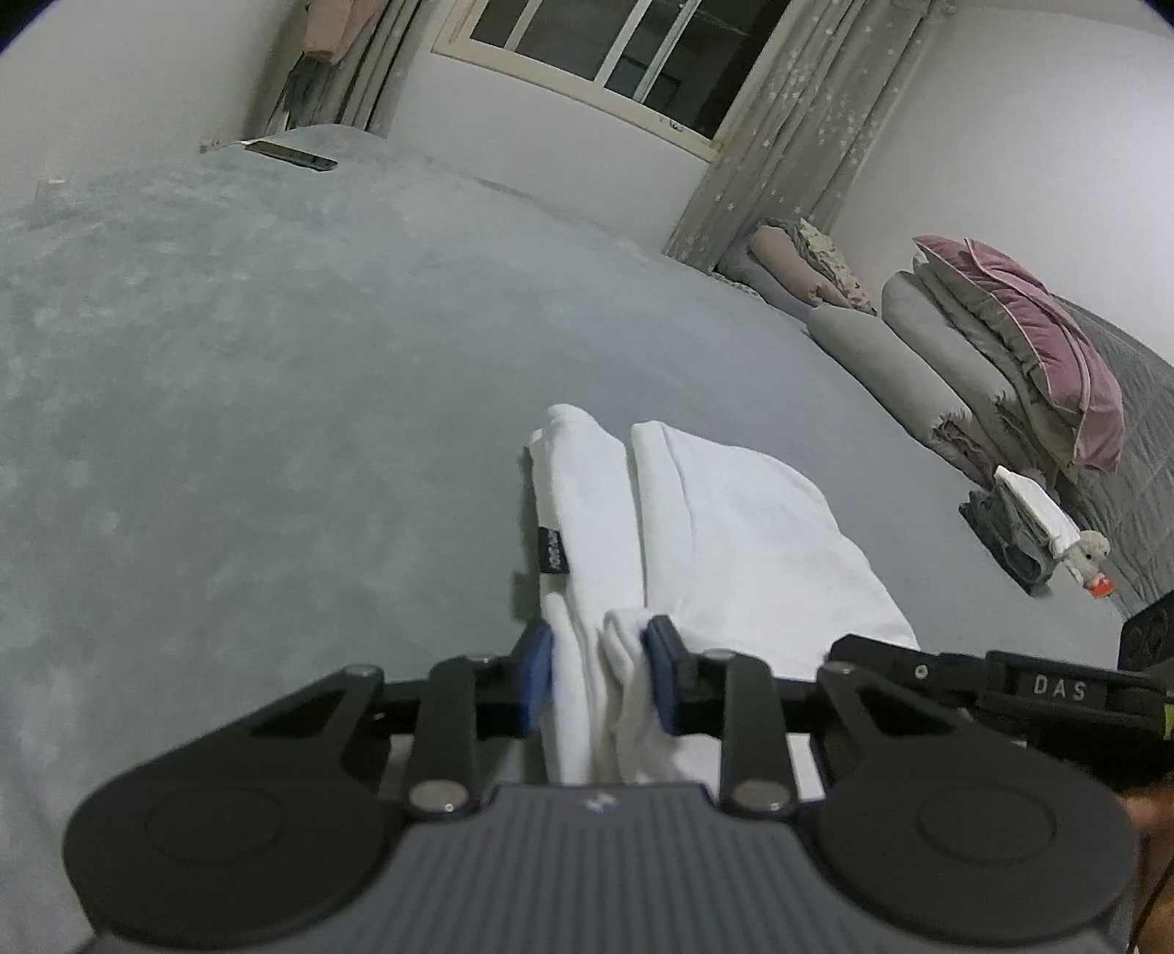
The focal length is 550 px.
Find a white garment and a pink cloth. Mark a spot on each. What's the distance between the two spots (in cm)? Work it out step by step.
White garment: pixel (585, 498), depth ≈ 20.2 cm
Pink cloth: pixel (1062, 359), depth ≈ 79.3 cm
Gap in the image plane ≈ 99.5 cm
Depth gap = 79.3 − 20.2 = 59.1 cm
Distance = √(gap in the image plane² + depth gap²) = √(99.5² + 59.1²) = 115.7 cm
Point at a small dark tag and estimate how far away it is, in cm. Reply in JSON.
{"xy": [552, 558], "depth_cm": 18.4}
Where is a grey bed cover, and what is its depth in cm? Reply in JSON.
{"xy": [275, 392], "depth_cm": 22.3}
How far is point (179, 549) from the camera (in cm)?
13.9
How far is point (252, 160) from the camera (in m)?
0.554
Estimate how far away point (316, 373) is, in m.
0.249
